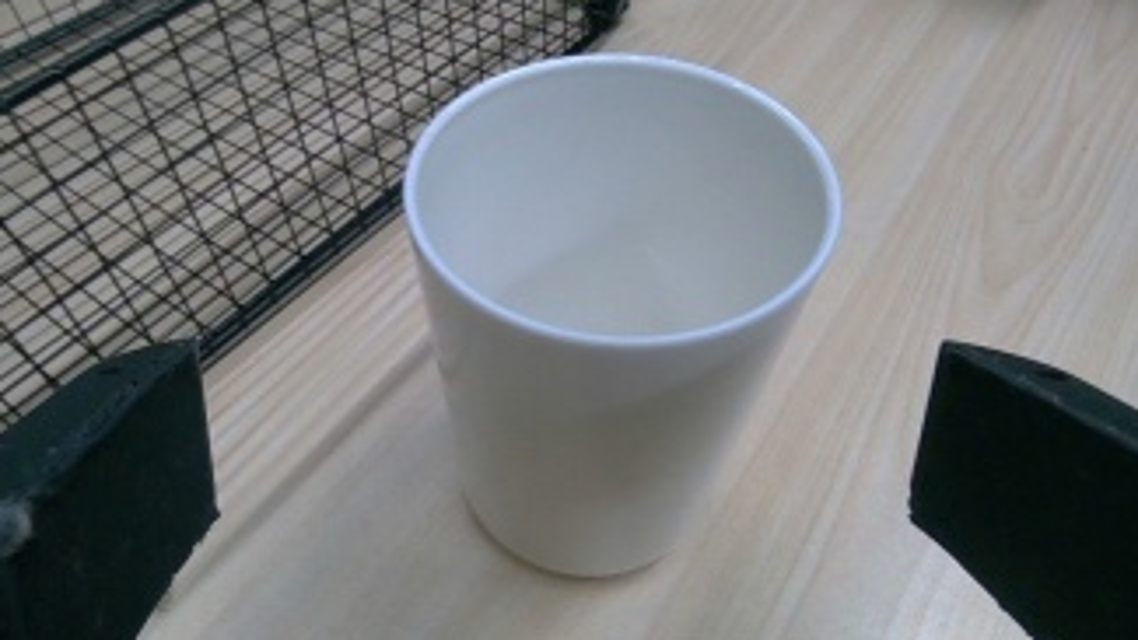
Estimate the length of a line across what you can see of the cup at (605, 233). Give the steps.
True size: about 10.9 cm
Edges: (473, 506), (689, 63)
Apparent size = sqrt((689 - 473)^2 + (506 - 63)^2) = 493 px
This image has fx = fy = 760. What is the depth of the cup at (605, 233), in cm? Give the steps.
Distance = focal length * true size / apparent size = 760 * 10.9 / 493 = 16.8 cm
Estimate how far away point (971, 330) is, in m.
0.232
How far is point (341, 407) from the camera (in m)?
0.222
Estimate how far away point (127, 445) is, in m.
0.071
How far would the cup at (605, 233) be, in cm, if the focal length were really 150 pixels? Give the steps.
Distance = focal length * true size / apparent size = 150 * 10.9 / 493 = 3.3 cm
